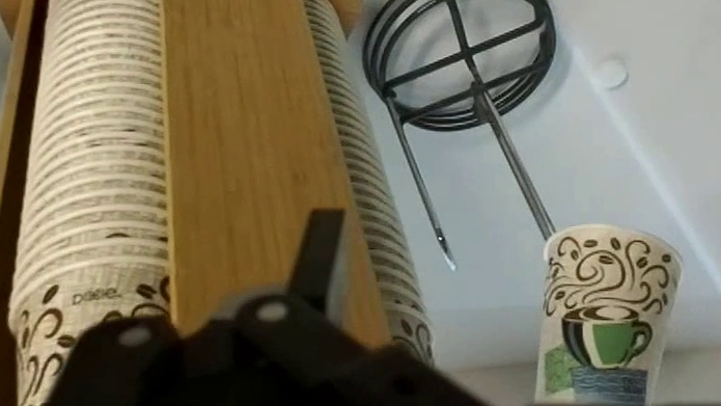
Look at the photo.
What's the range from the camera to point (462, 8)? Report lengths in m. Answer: 0.625
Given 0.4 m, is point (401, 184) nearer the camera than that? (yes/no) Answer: no
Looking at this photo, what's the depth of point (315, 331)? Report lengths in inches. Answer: 4.4
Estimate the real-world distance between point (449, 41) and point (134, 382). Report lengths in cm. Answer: 58.0
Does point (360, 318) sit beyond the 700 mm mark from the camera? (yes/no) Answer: no
